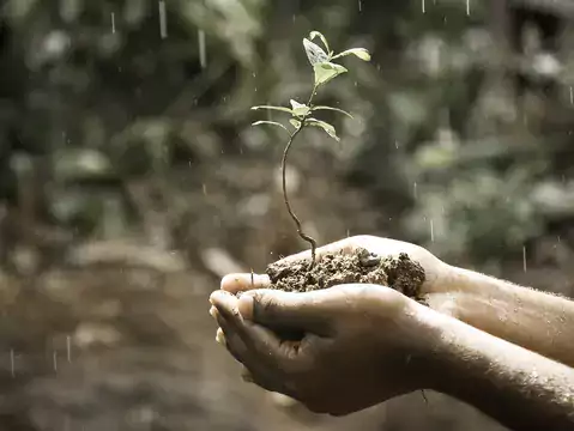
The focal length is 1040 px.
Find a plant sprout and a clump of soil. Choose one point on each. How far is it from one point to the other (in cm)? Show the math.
Plant sprout: at (309, 108), depth ≈ 79.4 cm
Clump of soil: at (349, 272), depth ≈ 77.0 cm
Offset across the image ≈ 12.7 cm
Depth offset = 79.4 - 77.0 = 2.4 cm
Total distance = √(offset across the image² + depth offset²) = √(12.7² + 2.4²) = 12.9 cm
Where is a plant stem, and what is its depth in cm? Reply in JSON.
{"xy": [284, 183], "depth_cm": 79.5}
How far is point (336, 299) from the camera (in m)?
0.699
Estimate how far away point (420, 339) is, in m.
0.705
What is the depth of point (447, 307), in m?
0.813
